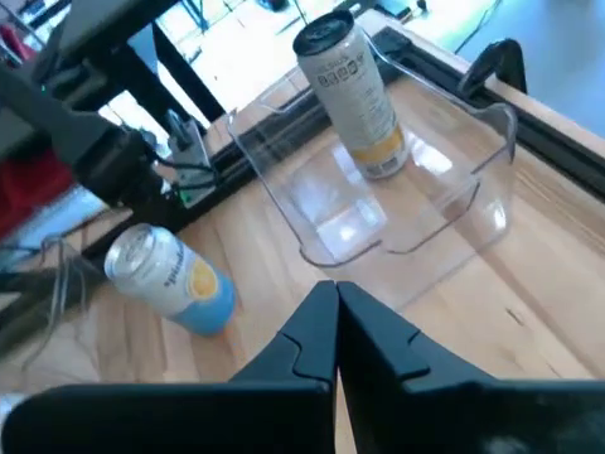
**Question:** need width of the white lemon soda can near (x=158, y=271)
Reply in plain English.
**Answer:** The width of the white lemon soda can near (x=158, y=271) is 6.0 centimeters.

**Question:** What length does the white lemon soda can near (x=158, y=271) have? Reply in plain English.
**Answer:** End to end, the white lemon soda can near (x=158, y=271) spans about 12.6 centimeters.

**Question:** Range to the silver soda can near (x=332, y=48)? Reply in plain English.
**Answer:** Relative to the camera, the silver soda can near (x=332, y=48) sits at a depth of 31.9 centimeters.

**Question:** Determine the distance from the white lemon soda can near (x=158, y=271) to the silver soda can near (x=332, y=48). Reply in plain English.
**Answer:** The Euclidean distance from the white lemon soda can near (x=158, y=271) to the silver soda can near (x=332, y=48) measures 22.8 centimeters.

